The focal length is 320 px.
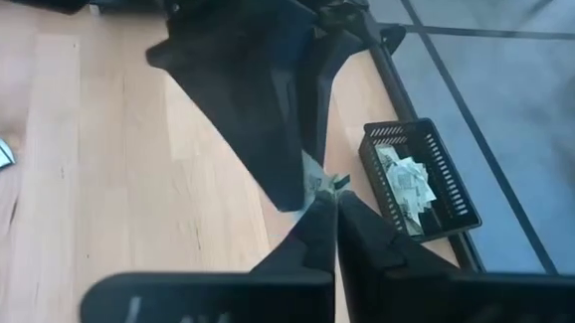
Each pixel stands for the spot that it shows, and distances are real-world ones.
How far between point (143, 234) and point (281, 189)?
0.255m

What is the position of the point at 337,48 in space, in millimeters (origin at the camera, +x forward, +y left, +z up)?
(145, -23, 51)

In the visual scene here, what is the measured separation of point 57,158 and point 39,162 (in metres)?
0.016

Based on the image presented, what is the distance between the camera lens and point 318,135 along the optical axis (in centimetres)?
14.3

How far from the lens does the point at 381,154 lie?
0.422m

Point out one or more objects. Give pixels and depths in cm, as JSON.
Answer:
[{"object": "black bin", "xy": [416, 184], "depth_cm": 39.3}]

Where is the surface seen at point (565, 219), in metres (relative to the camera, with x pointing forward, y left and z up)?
(1.681, -1.490, -0.309)

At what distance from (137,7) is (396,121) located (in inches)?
15.49

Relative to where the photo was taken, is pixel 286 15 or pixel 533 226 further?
pixel 533 226

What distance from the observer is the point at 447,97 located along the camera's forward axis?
187.5cm

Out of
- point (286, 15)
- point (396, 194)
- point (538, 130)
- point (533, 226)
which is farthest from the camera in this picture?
point (538, 130)

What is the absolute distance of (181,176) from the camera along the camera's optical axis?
1.214 ft

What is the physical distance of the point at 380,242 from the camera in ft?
0.234

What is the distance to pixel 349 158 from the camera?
0.440 metres

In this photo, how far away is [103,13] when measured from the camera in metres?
0.441

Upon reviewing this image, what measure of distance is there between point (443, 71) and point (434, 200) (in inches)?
72.89

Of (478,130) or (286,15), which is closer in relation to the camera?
(286,15)

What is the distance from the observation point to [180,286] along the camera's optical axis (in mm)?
35
